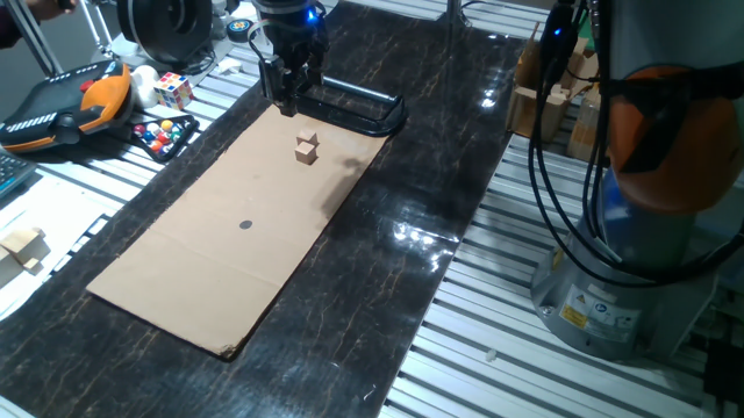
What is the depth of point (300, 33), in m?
0.722
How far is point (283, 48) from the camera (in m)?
0.736
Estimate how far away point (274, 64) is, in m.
0.725
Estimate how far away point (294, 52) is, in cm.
75.8
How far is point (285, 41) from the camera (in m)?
0.726
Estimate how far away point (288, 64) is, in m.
0.758
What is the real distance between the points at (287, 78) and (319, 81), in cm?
10.3
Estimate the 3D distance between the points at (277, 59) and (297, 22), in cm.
6.0
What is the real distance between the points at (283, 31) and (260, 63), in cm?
5.2
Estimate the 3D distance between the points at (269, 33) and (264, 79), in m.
0.062
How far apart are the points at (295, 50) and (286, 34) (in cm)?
4.5
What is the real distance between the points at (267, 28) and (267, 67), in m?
0.052
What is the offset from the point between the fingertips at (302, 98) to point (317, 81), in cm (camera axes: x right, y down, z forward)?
2.2, -3.1, 2.1
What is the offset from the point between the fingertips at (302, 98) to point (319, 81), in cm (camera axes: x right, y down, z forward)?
2.4, -3.0, 2.0
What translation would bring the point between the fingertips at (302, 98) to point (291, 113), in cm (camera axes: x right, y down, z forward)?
-1.3, 3.0, -3.6
